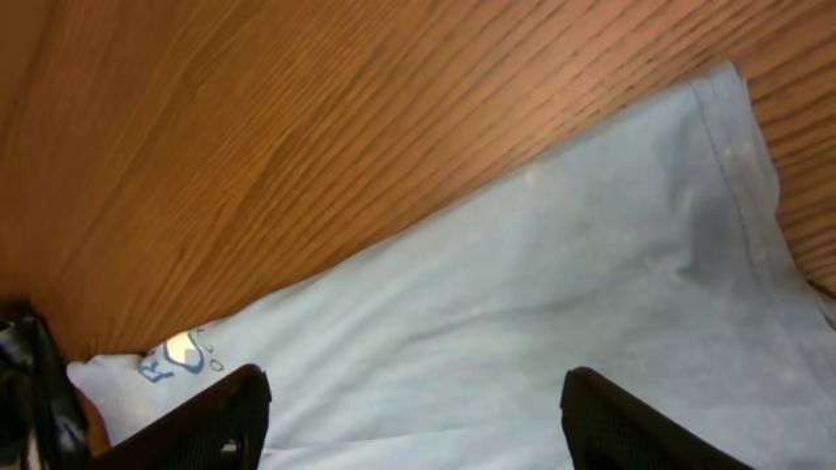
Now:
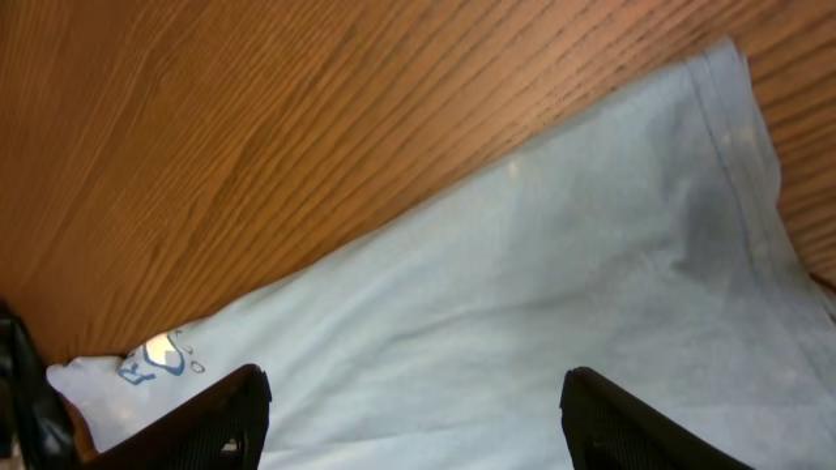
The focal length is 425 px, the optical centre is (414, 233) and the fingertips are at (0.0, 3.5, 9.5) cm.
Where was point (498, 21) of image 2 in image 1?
[518, 42]
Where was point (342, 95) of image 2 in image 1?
[369, 108]
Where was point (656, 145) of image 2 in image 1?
[663, 157]
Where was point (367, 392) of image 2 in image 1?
[382, 390]
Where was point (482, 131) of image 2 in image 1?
[501, 143]
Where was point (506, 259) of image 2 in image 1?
[520, 263]
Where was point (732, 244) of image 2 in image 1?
[734, 250]
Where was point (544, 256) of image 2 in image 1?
[556, 261]
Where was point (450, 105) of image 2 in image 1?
[471, 118]
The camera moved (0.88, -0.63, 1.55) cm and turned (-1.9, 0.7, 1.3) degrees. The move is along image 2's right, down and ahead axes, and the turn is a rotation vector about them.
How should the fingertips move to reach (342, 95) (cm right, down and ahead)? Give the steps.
Same point in image 1: (369, 108)
Lens distortion: small
Without the rotation = (369, 108) rotated by (1.9, -0.7, -1.3) degrees = (360, 93)
Disparity in x = 360 - 342 = 18 px
Pixels from centre = 360 - 414 = -54 px
Depth = (focal length × move right - pixels from centre × move ahead) / disparity = (425 × 0.88 - (-54) × 1.55) / 18 = (374 - (-83.7)) / 18 = 457.7 / 18 = 25.4 cm
Right of the camera = (x - centre x) × depth / focal length = (342 - 414) × 25.4 / 425 = -4.3 cm
Down from the camera = (y - centre y) × depth / focal length = (95 - 233) × 25.4 / 425 = -8.2 cm
Offset = (right, down, depth) - fingertips = (-4.3, -8.2, 25.4) - (0.0, 3.5, 9.5) = (-4.3, -11.7, 15.9) cm
Between the fingers? no
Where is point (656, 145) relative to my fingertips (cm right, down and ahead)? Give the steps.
Same point in image 1: (663, 157)
Lens distortion: small
Without the rotation = (663, 157) rotated by (1.9, -0.7, -1.3) degrees = (656, 137)
Disparity in y = 137 - 145 = -8 px, too small to triangulate
Estimated depth ≈ 18.4 cm
Right of the camera = (x - centre x) × depth / focal length = (656 - 414) × 18.4 / 425 = 10.5 cm
Down from the camera = (y - centre y) × depth / focal length = (145 - 233) × 18.4 / 425 = -3.8 cm
Offset = (right, down, depth) - fingertips = (10.5, -3.8, 18.4) - (0.0, 3.5, 9.5) = (10.5, -7.3, 8.9) cm
Between the fingers? no
